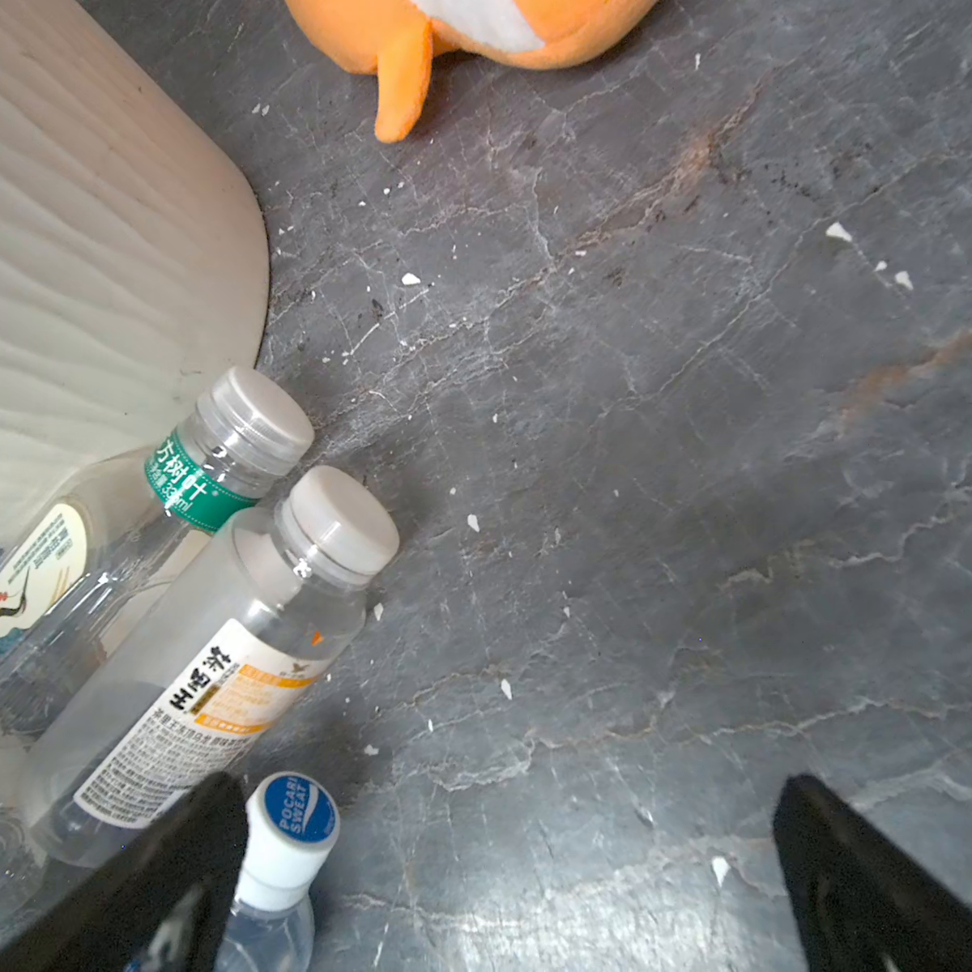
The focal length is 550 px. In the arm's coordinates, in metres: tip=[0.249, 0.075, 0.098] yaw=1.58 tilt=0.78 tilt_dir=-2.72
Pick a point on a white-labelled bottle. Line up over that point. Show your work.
White-labelled bottle: pixel (253, 622)
Going straight down, the gripper lands at: (609, 714)
Error right in the image: about -0.098 m
Error up in the image: about 0.028 m
Image right, in the arm's axes = (cos(yaw), sin(yaw)) = (cos(1.58), sin(1.58)) = (-0.009, 1.000)
Image up, in the arm's axes = (-sin(yaw), cos(yaw)) = (-1.000, -0.009)
Move = error right * image right + error up * image up = -0.098 * (-0.009, 1.000) + 0.028 * (-1.000, -0.009) = (-0.027, -0.098) m
New position = tip + move = (0.249, 0.075) + (-0.027, -0.098) = (0.222, -0.023) m
Distance to move = sqrt((-0.027)^2 + (-0.098)^2) = 0.102 m
Lined up before the move (within 0.02 m)? 0.102 >= 0.02, so no
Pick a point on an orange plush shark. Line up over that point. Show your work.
Orange plush shark: pixel (382, 38)
Going straight down, the gripper lands at: (609, 714)
Error right in the image: about -0.069 m
Error up in the image: about 0.236 m
Image right, in the arm's axes = (cos(yaw), sin(yaw)) = (cos(1.58), sin(1.58)) = (-0.009, 1.000)
Image up, in the arm's axes = (-sin(yaw), cos(yaw)) = (-1.000, -0.009)
Move = error right * image right + error up * image up = -0.069 * (-0.009, 1.000) + 0.236 * (-1.000, -0.009) = (-0.235, -0.071) m
New position = tip + move = (0.249, 0.075) + (-0.235, -0.071) = (0.014, 0.004) m
Distance to move = sqrt((-0.235)^2 + (-0.071)^2) = 0.245 m
Lined up before the move (within 0.02 m)? 0.245 >= 0.02, so no
